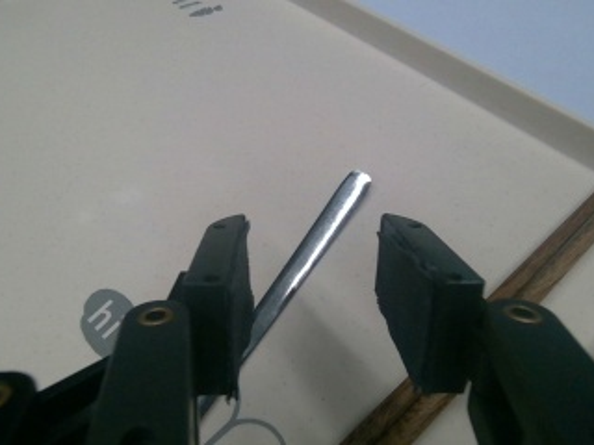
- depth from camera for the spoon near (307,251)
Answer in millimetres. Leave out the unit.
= 148
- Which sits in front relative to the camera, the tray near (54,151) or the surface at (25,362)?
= surface at (25,362)
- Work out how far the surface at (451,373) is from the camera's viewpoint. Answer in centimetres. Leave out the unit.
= 7.5
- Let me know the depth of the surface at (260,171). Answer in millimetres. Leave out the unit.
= 169
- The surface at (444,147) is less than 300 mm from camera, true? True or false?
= True.
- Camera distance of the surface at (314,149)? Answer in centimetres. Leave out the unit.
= 17.4
